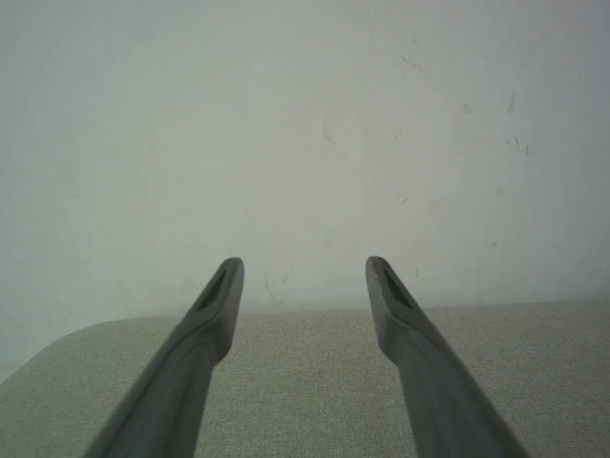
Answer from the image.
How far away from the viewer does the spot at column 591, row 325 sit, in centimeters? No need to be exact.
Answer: Around 30 cm.
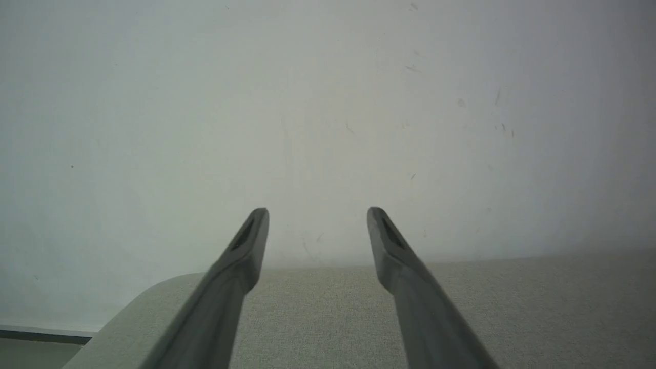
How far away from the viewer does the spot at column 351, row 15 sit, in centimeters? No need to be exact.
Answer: Around 40 cm.
